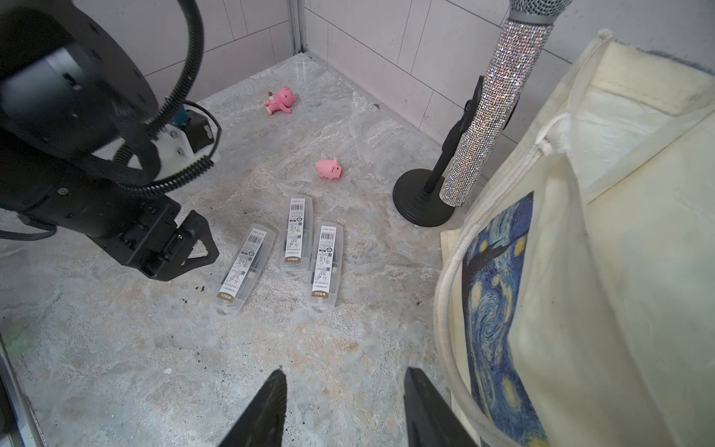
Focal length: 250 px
Prompt: Is point (370, 293) more distant from the camera than 90 cm? (yes/no)
Response: No.

Prompt: Is point (371, 97) less than 100 cm from the camera? (yes/no)
Response: Yes.

Prompt: Range to point (596, 403), in cm?
Response: Approximately 11.5 cm.

Prompt: Looking at this photo, what's the depth of point (88, 134), in cm?
Response: Approximately 15.5 cm.

Prompt: Judge whether point (484, 238) lies more than 10 cm away from the camera. (yes/no)
Response: Yes.

Prompt: How far back from the lens is point (381, 361), in cm?
Response: Approximately 34.2 cm.

Prompt: Give me the depth of point (340, 316). (Unit: cm)
Response: Approximately 36.8 cm.

